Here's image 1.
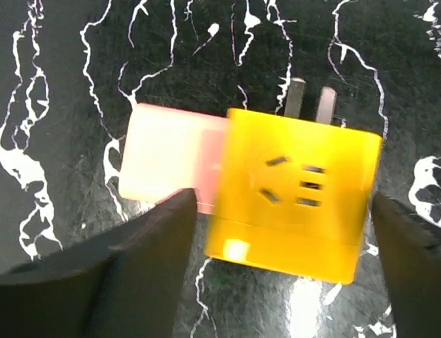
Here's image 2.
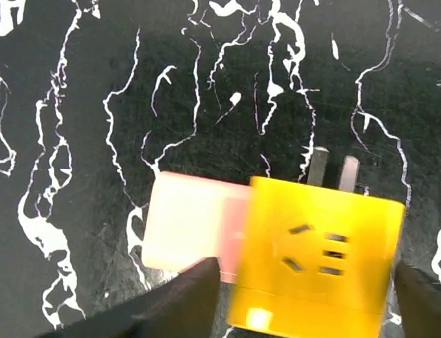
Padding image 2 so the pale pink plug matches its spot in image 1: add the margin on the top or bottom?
bottom
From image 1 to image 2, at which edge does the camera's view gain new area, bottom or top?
top
